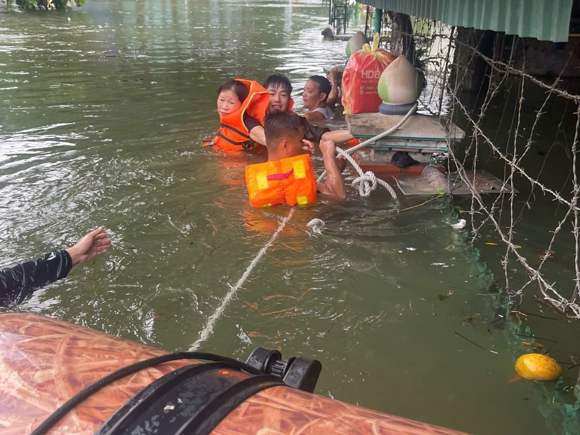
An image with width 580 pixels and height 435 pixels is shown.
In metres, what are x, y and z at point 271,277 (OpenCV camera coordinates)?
(-0.12, 0.40, 3.61)

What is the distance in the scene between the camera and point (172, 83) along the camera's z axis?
1040 cm

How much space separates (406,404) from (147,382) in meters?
1.79

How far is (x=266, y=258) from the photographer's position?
384 cm

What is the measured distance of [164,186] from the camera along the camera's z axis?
524 centimetres

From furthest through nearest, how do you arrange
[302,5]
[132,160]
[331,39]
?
[302,5], [331,39], [132,160]

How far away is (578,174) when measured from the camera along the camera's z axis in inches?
221

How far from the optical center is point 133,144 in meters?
6.55

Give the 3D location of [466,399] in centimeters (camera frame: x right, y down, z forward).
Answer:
(82, 85, 254)

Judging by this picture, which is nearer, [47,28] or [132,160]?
[132,160]

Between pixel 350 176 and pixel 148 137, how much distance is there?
276cm

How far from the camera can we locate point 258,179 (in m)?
4.56

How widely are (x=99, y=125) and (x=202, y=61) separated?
632 cm

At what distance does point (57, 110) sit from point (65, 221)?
14.6 feet

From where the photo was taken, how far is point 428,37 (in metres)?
12.5

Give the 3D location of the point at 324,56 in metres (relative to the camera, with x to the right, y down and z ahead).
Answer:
(0.91, -4.26, 14.45)

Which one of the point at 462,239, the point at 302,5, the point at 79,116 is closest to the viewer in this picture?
the point at 462,239

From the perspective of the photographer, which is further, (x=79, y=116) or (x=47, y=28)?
(x=47, y=28)

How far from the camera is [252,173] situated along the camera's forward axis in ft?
15.0

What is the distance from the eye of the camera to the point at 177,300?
335 centimetres

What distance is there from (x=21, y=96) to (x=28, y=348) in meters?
9.17

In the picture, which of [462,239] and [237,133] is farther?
[237,133]

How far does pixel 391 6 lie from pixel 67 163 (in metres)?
4.75
